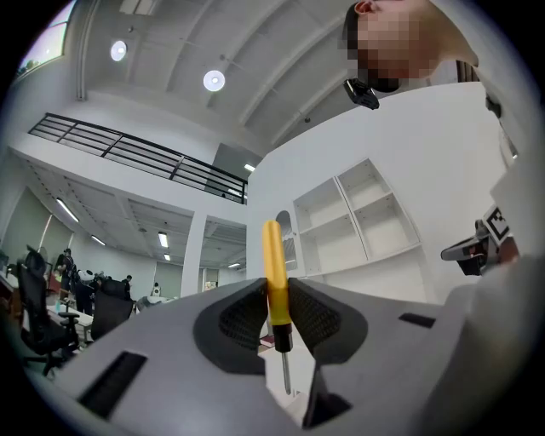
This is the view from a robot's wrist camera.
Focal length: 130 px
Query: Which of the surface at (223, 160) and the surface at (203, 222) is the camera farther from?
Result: the surface at (223, 160)
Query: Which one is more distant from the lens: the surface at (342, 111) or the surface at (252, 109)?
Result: the surface at (252, 109)
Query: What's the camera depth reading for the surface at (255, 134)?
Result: roughly 13.7 feet
